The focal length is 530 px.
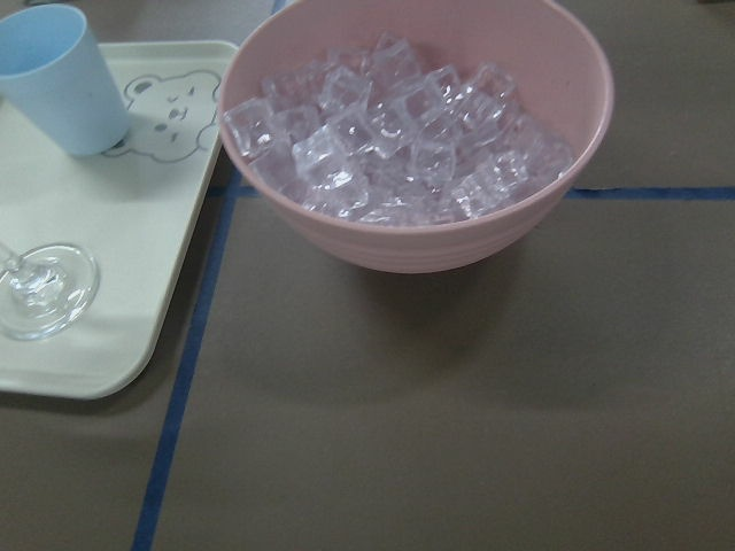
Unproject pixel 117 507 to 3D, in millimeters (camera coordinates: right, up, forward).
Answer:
(-127, -116, 270)

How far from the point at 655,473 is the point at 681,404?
4.0 centimetres

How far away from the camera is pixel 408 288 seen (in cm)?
32.1

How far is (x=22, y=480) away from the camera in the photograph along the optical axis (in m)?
0.281

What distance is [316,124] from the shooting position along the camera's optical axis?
12.18 inches

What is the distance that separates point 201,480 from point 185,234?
150 millimetres

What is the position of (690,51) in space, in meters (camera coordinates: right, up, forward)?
(0.247, 0.174, 0.406)

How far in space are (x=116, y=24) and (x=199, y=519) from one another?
450mm

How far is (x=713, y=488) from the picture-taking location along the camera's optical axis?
0.250 meters

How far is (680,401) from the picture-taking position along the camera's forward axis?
0.273 m

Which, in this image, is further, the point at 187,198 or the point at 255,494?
the point at 187,198

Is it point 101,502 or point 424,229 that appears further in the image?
point 101,502

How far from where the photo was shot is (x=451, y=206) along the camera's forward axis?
278 mm

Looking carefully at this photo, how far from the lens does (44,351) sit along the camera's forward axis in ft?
1.043

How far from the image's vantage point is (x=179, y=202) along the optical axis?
370mm

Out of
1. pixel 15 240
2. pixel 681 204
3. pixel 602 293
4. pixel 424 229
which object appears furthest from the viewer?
pixel 15 240

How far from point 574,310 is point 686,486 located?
101 mm

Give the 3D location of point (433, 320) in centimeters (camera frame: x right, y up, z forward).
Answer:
(3.8, -2.4, 30.9)

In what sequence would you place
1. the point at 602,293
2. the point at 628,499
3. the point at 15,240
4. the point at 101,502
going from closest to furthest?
the point at 628,499, the point at 101,502, the point at 602,293, the point at 15,240

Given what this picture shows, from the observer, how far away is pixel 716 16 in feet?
1.392

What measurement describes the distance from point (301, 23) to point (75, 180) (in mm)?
204

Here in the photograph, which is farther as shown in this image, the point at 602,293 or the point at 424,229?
the point at 602,293

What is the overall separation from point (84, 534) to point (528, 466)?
22.3cm
